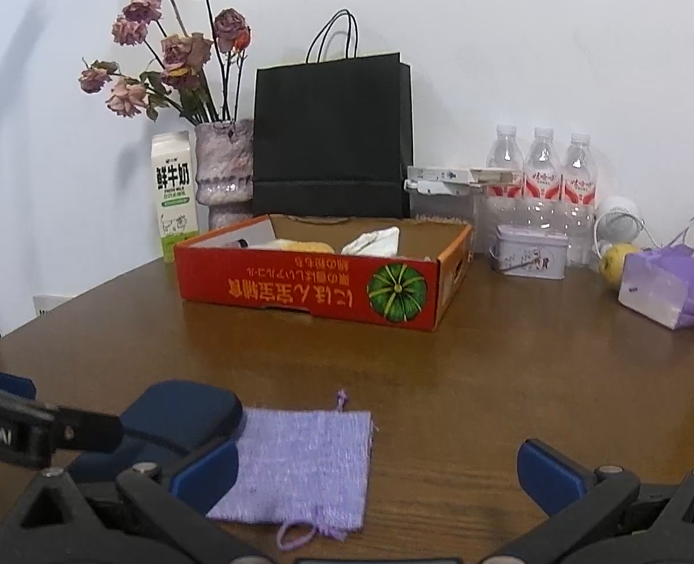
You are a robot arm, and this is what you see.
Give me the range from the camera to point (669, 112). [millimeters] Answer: 543 mm
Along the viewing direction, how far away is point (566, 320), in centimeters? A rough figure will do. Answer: 42 cm
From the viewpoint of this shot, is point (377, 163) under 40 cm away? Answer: nope
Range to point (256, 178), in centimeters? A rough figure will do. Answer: 70 cm
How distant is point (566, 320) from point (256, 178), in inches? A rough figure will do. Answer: 21 in
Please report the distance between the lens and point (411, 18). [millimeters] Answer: 648 mm
